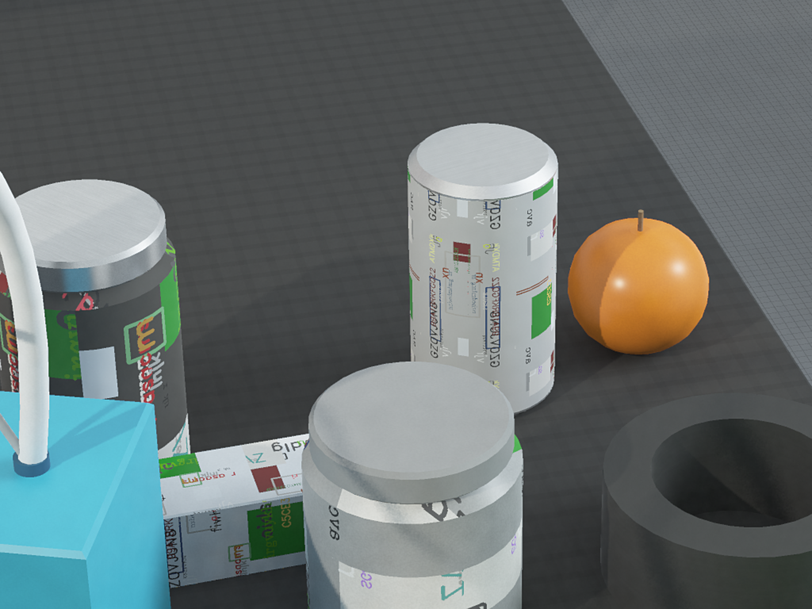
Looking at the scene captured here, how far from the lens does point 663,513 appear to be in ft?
3.345

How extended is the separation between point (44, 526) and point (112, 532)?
1.13 inches

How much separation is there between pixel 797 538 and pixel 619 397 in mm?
187

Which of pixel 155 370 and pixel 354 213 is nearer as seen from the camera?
pixel 155 370

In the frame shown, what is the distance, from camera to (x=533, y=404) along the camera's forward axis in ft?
3.813

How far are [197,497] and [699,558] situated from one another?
0.683 ft

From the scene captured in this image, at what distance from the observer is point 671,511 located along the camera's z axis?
1020 mm

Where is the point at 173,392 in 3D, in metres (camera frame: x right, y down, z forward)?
(-0.099, 0.037, 1.087)

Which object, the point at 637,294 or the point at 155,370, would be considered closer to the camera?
the point at 155,370

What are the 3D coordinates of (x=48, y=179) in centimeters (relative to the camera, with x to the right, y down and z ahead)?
(-19.0, -6.6, 136.0)

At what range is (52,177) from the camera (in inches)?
53.62

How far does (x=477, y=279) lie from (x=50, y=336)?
7.57 inches

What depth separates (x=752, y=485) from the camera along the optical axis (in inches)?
42.99

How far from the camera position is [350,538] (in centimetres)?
97.7

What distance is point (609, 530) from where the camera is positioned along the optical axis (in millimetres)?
1040

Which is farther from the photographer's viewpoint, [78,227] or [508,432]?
[78,227]

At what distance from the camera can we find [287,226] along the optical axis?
4.310 ft
